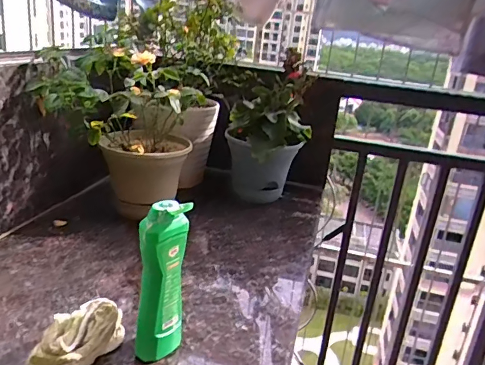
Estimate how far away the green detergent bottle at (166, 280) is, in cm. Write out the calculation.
Endpoints: (167, 199), (152, 362)
Actual size: about 20.3 cm
Size in pixels = sqrt((167 - 152)^2 + (362 - 199)^2) = 164 px
Focal length: about 440 px
Depth = focal length * actual size / size in pixels = 440 * 20.3 / 164 = 54.5 cm
